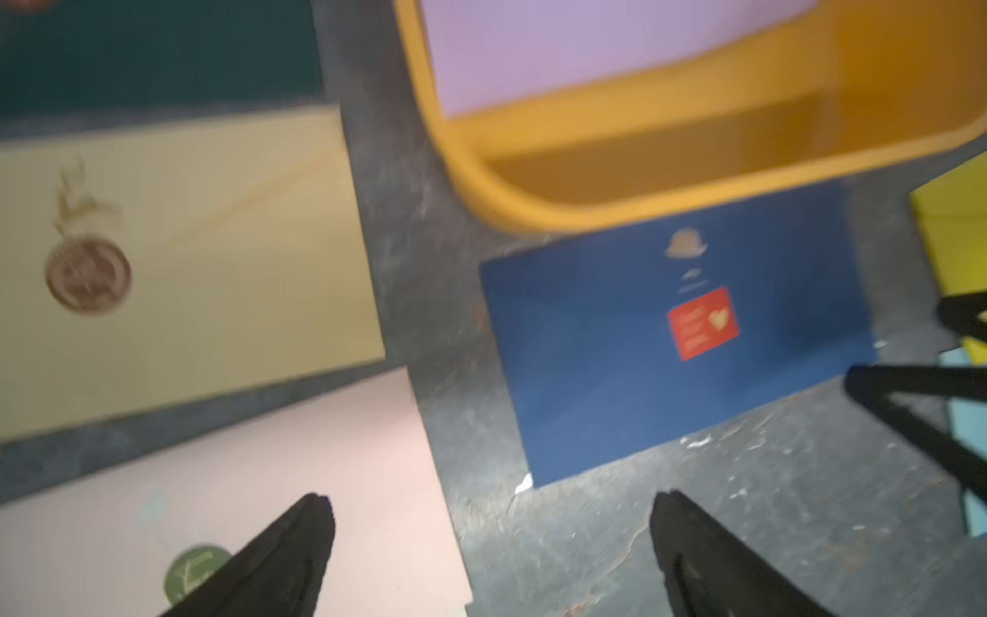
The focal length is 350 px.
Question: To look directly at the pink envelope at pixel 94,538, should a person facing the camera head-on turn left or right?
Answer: right

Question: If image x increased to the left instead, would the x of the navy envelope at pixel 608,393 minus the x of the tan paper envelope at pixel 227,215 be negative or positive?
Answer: negative

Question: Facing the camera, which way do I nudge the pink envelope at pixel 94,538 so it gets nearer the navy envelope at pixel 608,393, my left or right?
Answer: left

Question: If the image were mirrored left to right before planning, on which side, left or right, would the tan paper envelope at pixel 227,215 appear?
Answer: right

